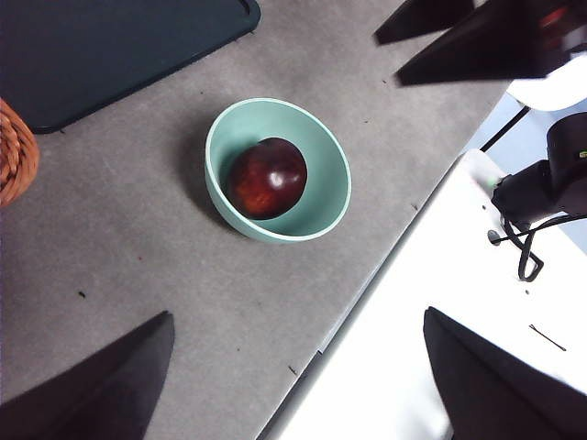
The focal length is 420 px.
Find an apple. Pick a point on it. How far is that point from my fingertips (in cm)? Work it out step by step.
Where the fingertips would meet: pixel (303, 320), depth ≈ 12.3 cm
Apple: pixel (268, 176), depth ≈ 30.9 cm
Forward = object depth − fingertip depth = 30.9 − 12.3 = 18.6 cm
Right of the fingertips ≈ -2.5 cm
Down from the fingertips ≈ -6.2 cm
Straight-line distance = √(forward² + right² + down²) = √(18.6² + (-2.5)² + (-6.2)²) = 19.8 cm
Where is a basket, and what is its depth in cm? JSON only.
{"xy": [19, 150], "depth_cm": 23.1}
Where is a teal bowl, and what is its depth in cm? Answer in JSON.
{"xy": [251, 121], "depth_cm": 35.0}
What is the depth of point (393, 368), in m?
0.36
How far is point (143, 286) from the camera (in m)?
0.29
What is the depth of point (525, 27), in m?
0.17
